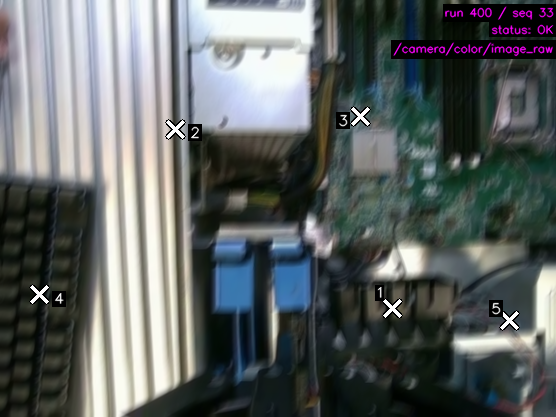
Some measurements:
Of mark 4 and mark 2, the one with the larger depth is mark 4.
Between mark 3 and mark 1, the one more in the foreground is mark 1.
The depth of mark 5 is 289 millimeters.
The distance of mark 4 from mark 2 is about 231 millimeters.
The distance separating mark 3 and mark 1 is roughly 180 millimeters.
